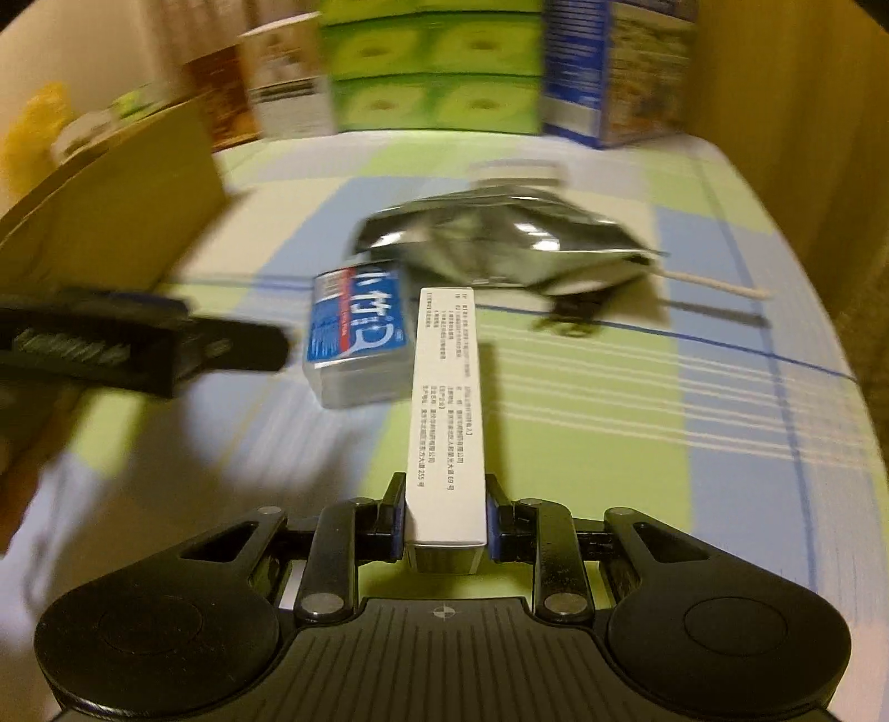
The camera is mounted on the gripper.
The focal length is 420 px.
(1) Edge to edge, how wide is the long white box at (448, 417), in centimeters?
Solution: About 2.4 centimeters across.
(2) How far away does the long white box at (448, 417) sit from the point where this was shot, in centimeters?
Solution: Maybe 13.8 centimeters.
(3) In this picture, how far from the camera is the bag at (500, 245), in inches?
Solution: Looks like 8.9 inches.
